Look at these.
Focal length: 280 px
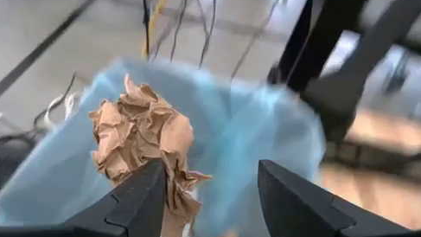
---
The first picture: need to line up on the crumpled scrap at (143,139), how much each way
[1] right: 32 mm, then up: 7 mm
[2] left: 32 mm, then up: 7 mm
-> [2] left: 32 mm, then up: 7 mm
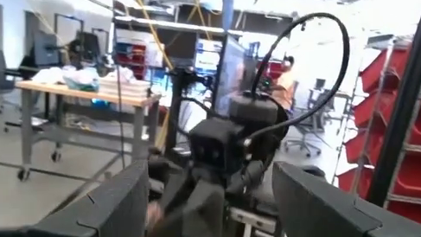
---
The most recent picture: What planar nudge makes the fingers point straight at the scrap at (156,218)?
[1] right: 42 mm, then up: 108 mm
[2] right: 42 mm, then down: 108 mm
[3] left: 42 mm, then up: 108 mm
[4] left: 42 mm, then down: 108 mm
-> [4] left: 42 mm, then down: 108 mm
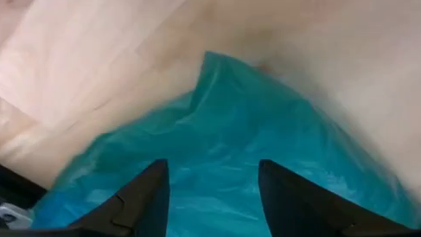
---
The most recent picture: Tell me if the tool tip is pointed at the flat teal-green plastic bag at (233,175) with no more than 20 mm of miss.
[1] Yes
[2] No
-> [2] No
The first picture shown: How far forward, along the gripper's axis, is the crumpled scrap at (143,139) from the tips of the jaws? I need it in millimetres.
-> 18 mm
